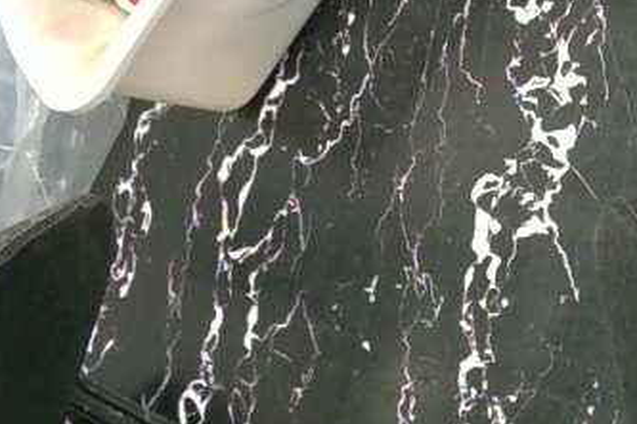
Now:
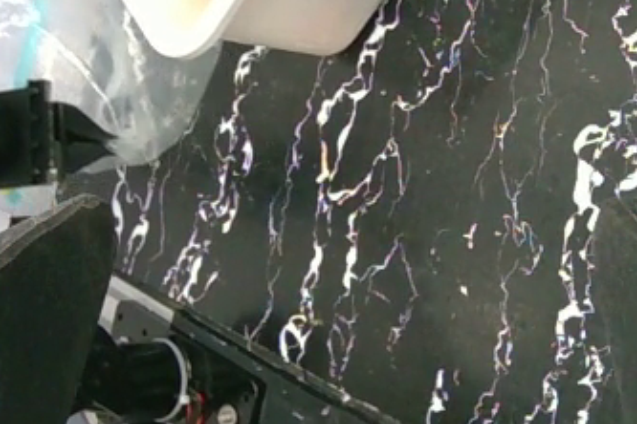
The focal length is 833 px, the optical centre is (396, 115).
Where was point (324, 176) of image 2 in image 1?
[224, 234]
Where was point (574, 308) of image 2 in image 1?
[476, 358]
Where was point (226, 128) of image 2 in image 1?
[125, 189]
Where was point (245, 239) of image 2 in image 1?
[143, 303]
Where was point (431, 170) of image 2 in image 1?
[332, 224]
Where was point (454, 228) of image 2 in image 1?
[355, 282]
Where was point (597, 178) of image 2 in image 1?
[495, 226]
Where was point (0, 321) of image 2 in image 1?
on the gripper
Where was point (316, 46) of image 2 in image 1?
[217, 102]
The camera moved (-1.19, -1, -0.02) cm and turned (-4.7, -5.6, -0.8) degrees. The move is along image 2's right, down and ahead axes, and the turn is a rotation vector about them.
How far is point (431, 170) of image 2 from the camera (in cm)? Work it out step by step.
Match in image 1: (332, 224)
Lens distortion: small
Corrected for the turn = (332, 224) rotated by (4.7, 5.6, 0.8) degrees = (413, 155)
Disparity in x = 413 - 431 = -18 px
Pixels from centre = 413 - 396 = 17 px
Depth = (focal length * move right - pixels from centre * move ahead) / disparity = (833 * (-1.19) - 17 * (-0.02)) / (-18) = (-991.27 - (-0.34)) / (-18) = -990.93 / (-18) = 55.1 cm
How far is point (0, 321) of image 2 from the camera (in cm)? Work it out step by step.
Match in image 1: it moves with the camera, so can't triangulate
Depth ~ 10.2 cm
